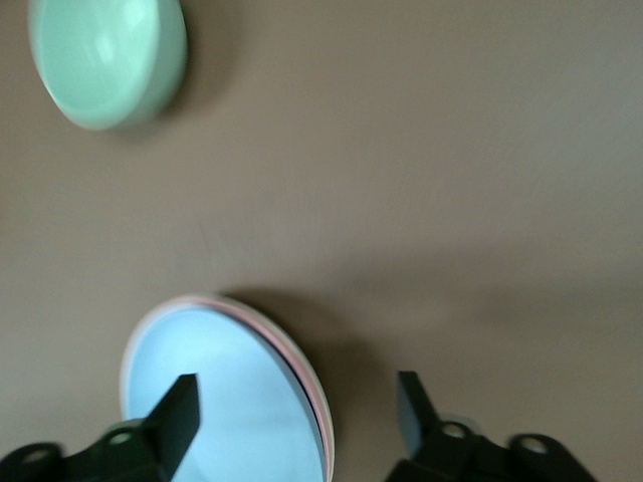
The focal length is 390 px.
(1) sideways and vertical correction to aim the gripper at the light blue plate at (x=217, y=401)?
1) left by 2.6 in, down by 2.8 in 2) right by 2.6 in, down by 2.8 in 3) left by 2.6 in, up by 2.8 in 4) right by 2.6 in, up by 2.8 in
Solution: 1) left by 2.6 in, down by 2.8 in
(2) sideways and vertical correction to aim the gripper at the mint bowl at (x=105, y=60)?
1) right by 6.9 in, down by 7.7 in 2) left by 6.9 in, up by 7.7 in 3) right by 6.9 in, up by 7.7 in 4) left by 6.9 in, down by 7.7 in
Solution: 2) left by 6.9 in, up by 7.7 in
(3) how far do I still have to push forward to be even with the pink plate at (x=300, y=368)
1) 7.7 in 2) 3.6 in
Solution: 2) 3.6 in
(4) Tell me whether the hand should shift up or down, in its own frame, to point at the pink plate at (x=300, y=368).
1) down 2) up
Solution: 1) down
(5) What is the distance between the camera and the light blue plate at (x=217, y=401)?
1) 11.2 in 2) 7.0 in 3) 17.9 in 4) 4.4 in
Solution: 1) 11.2 in
